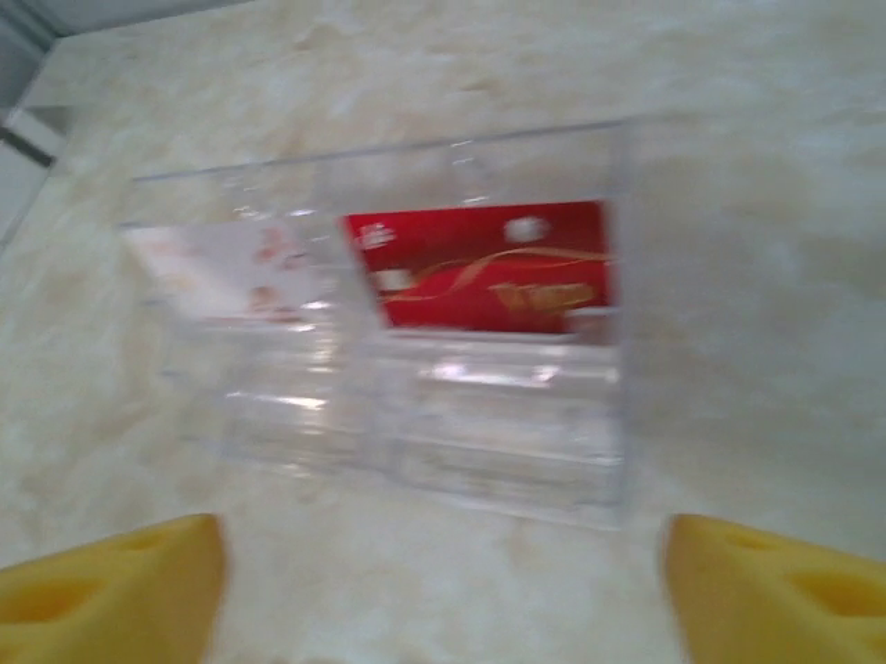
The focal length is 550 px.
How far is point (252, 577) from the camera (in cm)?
24.8
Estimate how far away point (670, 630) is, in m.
0.184
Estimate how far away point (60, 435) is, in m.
0.332
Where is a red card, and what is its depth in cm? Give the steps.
Location: (503, 269)
Endpoints: (368, 278), (612, 264)
Span in the image = √((612 − 368)² + (278 − 264)²) = 244 px
Actual span ≈ 8.3 cm
Depth = focal length × actual span ÷ span in the image = 550 × 8.3 ÷ 244 = 18.7 cm
